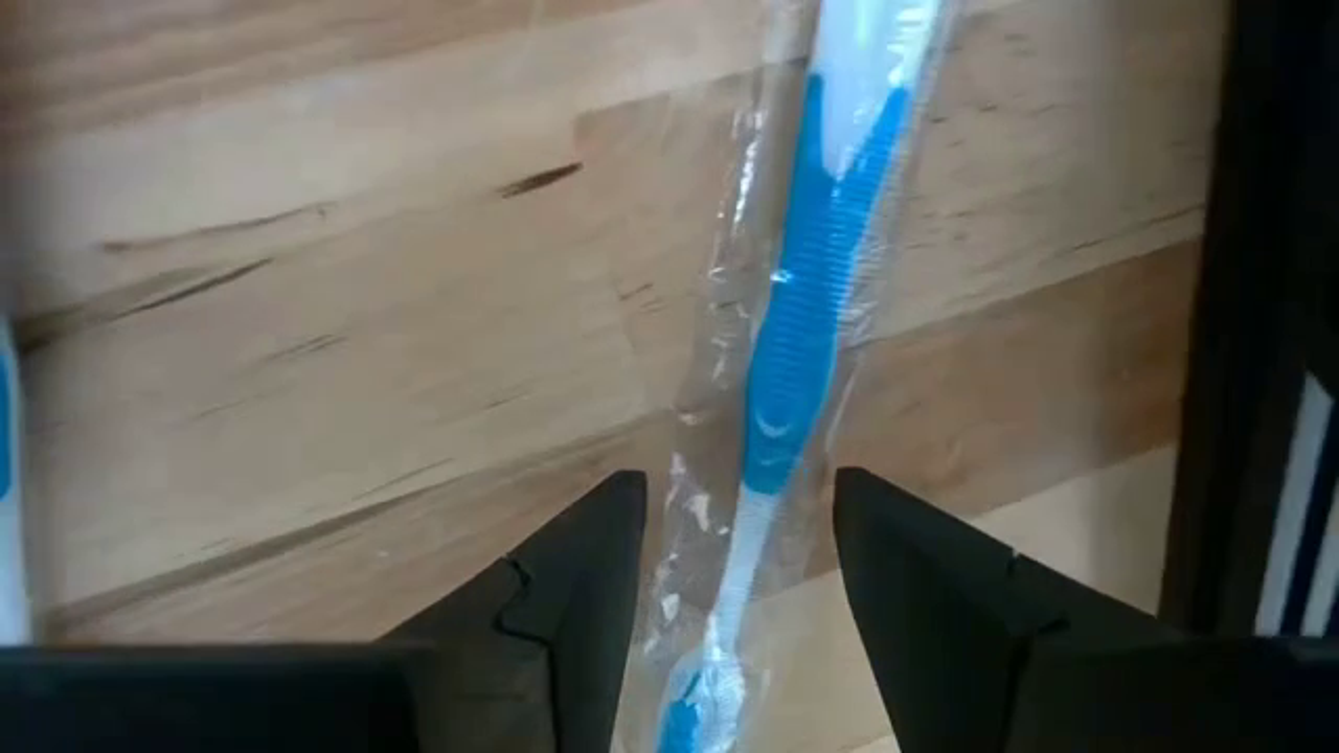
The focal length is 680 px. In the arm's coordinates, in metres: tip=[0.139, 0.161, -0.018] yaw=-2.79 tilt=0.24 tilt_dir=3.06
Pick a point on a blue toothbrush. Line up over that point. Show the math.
Blue toothbrush: pixel (806, 314)
Spot straight below the gripper: (747, 493)
Gap right in the image ≈ 0.008 m
Gap up in the image ≈ 0.030 m
Image right, in the arm's axes = (cos(yaw), sin(yaw)) = (cos(-2.79), sin(-2.79)) = (-0.939, -0.344)
Image up, in the arm's axes = (-sin(yaw), cos(yaw)) = (0.344, -0.939)
Move = gap right × image right + gap up × image up = 0.008 × (-0.939, -0.344) + 0.030 × (0.344, -0.939) = (0.003, -0.031) m
New position = tip + move = (0.139, 0.161) + (0.003, -0.031) = (0.142, 0.130) m
Distance to move = √(0.003² + (-0.031)²) = 0.031 m
Lined up already (within 0.02 m)? 0.031 ≥ 0.02, so no
